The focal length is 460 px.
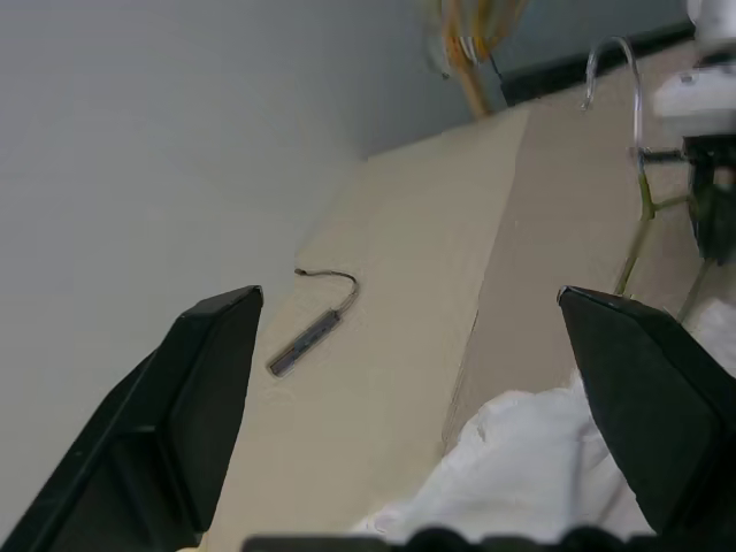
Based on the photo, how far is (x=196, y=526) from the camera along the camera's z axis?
0.07 meters

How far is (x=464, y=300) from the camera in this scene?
0.50m

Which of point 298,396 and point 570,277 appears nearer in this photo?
point 570,277

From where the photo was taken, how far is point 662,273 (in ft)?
1.25

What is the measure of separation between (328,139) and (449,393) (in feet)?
2.11

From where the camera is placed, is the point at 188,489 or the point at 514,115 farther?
the point at 514,115

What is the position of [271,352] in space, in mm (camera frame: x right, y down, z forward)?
(-137, 105, 643)

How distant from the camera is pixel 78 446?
6.0 cm

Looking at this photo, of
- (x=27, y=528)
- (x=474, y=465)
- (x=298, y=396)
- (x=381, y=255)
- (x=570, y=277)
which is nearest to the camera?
(x=27, y=528)

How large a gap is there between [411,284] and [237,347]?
0.50m

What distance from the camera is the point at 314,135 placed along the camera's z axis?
0.88 metres

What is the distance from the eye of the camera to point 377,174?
914mm

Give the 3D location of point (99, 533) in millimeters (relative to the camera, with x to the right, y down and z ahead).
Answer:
(-34, 32, 57)

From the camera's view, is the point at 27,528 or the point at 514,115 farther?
the point at 514,115

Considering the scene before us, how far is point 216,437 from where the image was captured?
7.6cm

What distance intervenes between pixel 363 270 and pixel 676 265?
1.290ft

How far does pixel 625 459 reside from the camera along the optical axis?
0.271 feet

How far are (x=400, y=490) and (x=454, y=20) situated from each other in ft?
2.17

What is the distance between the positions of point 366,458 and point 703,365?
1.264 feet

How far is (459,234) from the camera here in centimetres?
60.1

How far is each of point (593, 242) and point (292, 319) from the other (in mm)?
420

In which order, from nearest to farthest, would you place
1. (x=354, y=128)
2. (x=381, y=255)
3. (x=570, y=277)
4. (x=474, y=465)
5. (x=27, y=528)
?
(x=27, y=528) < (x=474, y=465) < (x=570, y=277) < (x=381, y=255) < (x=354, y=128)

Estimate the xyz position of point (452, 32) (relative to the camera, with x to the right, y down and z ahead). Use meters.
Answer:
(0.126, -0.372, 0.677)
